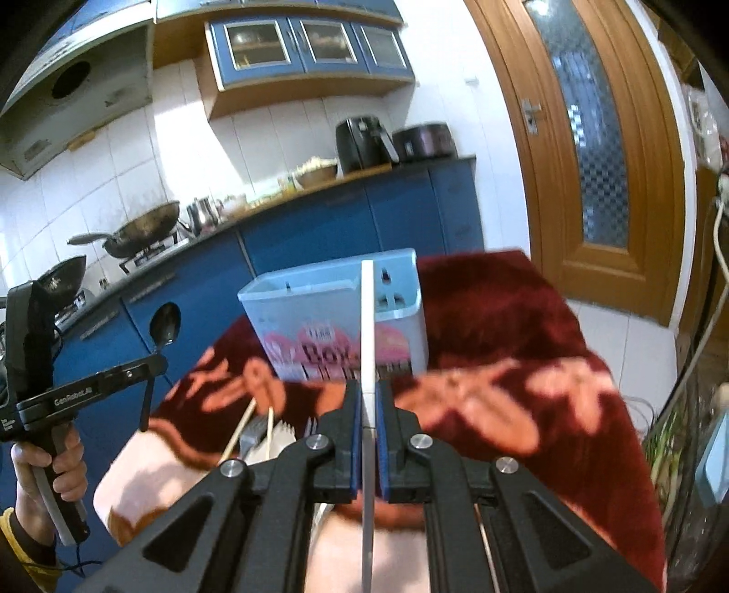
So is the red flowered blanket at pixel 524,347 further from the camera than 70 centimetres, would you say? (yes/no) No.
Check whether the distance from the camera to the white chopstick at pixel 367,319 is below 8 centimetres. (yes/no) No.
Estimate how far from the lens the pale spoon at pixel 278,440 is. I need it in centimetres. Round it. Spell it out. Twenty-two centimetres.
